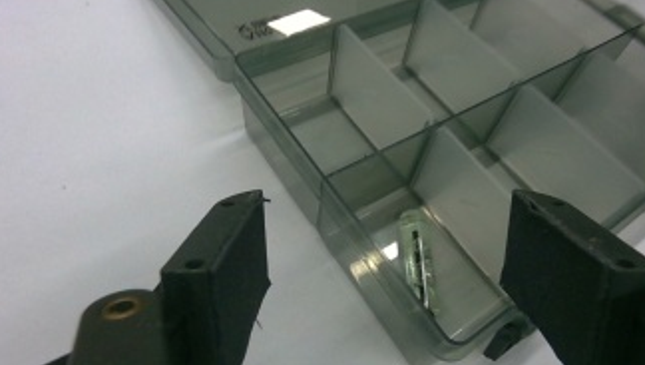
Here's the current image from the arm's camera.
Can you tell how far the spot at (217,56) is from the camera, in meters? Roughly 0.179 m.
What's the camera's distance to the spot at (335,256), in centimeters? Depth: 16.7 cm.
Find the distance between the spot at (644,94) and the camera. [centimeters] Depth: 17.7 cm.
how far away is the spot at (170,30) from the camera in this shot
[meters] The spot at (170,30) sits about 0.236 m away.
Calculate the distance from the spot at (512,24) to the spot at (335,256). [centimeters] Around 15.3 cm.
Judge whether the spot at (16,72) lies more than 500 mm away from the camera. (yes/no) no
